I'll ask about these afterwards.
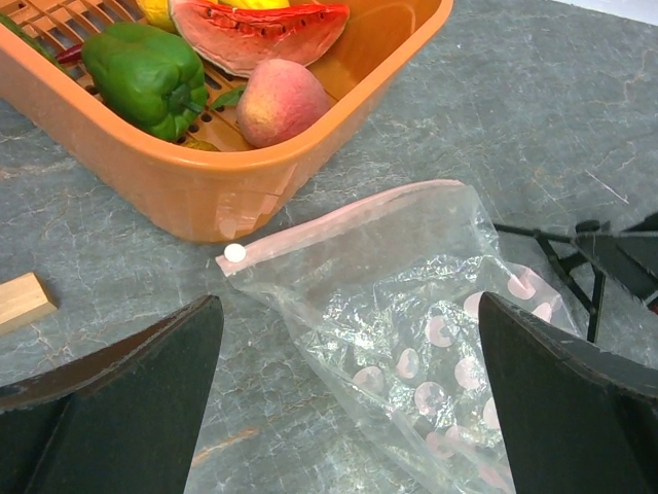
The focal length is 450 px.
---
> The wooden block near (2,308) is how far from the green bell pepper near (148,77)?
roughly 0.178 meters
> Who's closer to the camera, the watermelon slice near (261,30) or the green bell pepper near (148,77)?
the green bell pepper
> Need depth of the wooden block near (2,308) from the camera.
roughly 0.294 meters
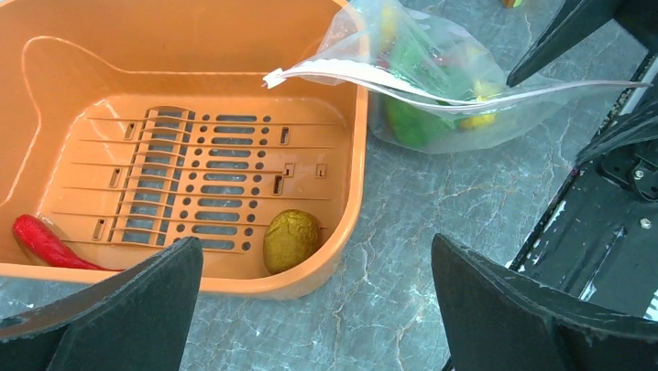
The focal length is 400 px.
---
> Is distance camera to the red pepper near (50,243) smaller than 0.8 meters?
yes
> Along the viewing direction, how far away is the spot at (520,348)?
roughly 0.082 meters
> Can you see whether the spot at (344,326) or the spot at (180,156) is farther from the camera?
the spot at (180,156)
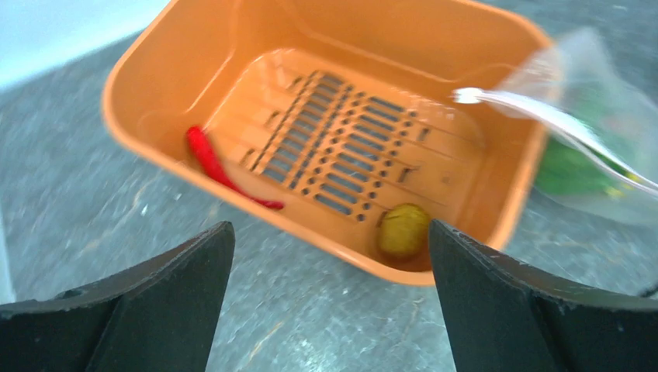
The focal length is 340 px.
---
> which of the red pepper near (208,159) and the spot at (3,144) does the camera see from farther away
the spot at (3,144)
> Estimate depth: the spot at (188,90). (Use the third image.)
roughly 0.408 meters
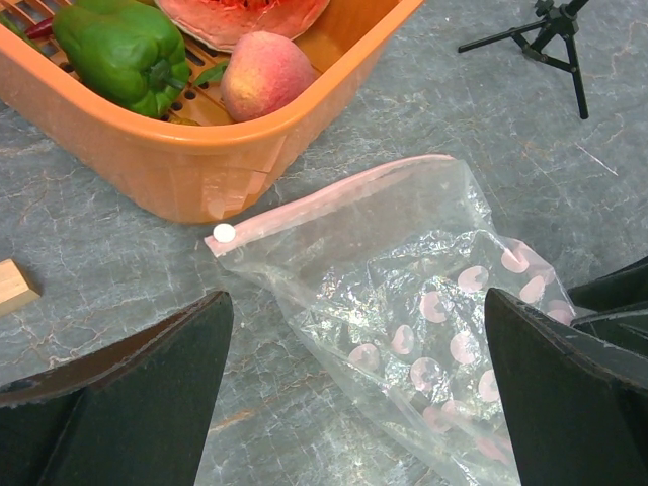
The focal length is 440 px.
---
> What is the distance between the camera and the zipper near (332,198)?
roughly 0.374 meters
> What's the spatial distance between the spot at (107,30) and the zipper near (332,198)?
roughly 0.196 meters
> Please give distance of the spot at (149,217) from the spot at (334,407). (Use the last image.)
roughly 0.206 meters
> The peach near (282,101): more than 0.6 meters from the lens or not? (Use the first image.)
no
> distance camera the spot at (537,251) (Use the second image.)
roughly 0.411 meters
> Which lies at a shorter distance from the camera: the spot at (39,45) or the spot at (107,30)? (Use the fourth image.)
the spot at (107,30)
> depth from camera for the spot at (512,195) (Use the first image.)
roughly 0.476 meters
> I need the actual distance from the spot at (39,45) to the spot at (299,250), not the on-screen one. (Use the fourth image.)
roughly 0.251 meters
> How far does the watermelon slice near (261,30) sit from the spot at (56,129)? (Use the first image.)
roughly 0.177 meters
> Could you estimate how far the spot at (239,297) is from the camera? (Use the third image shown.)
roughly 0.397 meters
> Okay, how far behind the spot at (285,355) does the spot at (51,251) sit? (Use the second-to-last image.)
roughly 0.063 meters
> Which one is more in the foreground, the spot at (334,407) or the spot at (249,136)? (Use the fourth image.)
the spot at (249,136)
